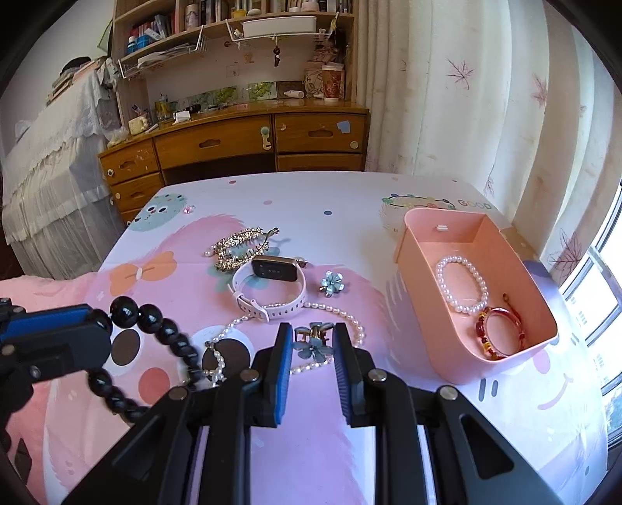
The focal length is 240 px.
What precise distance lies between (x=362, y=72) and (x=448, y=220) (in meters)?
0.870

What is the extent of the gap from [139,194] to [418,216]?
44.09 inches

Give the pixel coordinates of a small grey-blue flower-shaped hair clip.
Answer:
(313, 345)

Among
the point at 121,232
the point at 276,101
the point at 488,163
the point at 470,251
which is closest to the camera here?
the point at 470,251

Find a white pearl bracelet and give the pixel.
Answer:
(462, 284)

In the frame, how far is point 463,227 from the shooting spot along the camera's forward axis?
0.811 ft

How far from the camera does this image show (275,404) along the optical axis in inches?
2.73

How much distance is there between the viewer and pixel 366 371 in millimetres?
84

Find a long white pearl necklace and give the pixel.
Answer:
(329, 308)

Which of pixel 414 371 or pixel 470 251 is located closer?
pixel 414 371

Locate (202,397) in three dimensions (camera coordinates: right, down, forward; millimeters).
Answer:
(-39, 46, 68)

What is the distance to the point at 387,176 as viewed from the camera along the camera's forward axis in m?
0.403

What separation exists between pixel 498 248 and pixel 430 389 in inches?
7.17

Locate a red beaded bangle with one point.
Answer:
[498, 331]

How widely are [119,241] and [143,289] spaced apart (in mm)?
147

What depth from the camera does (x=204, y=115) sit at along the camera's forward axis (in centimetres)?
73.6

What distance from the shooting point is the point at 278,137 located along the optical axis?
765mm

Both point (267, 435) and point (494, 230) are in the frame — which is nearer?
point (267, 435)

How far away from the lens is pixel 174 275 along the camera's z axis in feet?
0.765

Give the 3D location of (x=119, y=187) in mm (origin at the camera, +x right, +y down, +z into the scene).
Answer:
(-895, -372, 785)

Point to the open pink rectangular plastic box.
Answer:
(540, 333)

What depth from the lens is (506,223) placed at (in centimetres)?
31.0
